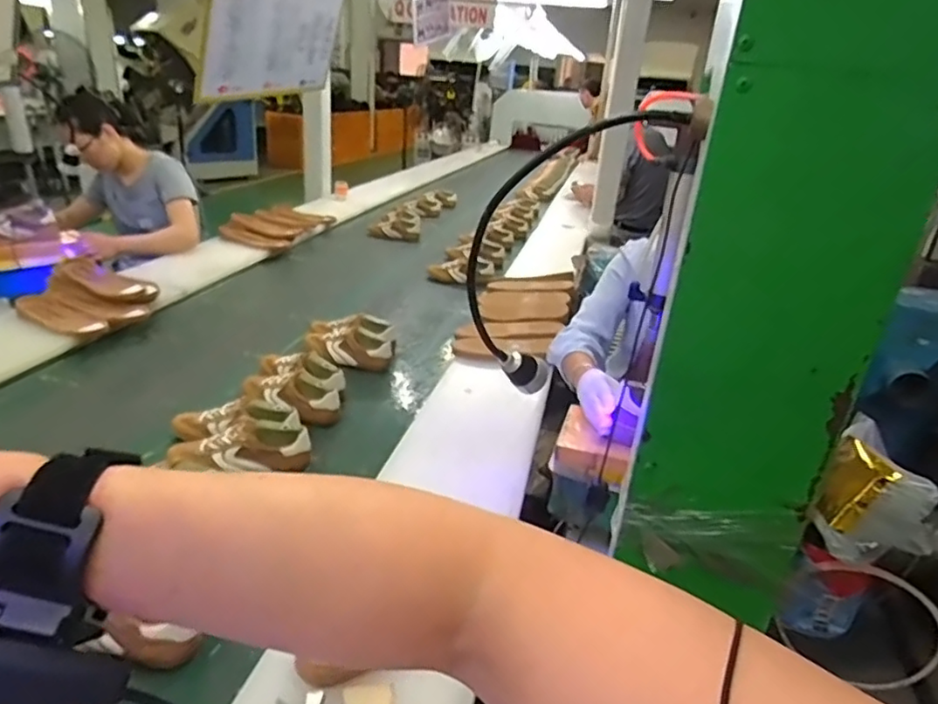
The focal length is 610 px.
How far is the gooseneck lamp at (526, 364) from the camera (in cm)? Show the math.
Edges: (675, 110), (520, 389)
True size: about 36.0 cm
Apparent size = sqrt((675 - 520)^2 + (389 - 110)^2) = 319 px
Distance = focal length * true size / apparent size = 610 * 36.0 / 319 = 68.8 cm
